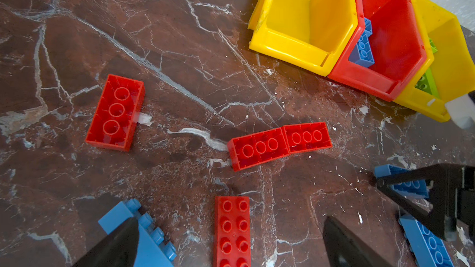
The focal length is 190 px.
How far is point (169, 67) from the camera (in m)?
0.226
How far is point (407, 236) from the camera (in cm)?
24.9
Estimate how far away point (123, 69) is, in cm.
20.9
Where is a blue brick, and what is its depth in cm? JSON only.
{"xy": [428, 247], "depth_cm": 23.1}
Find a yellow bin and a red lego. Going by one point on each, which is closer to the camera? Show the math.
Yellow bin: pixel (304, 21), depth: about 32.1 cm
Red lego: pixel (232, 257), depth: about 16.9 cm
Depths: 16.9 < 32.1
Closer: red lego
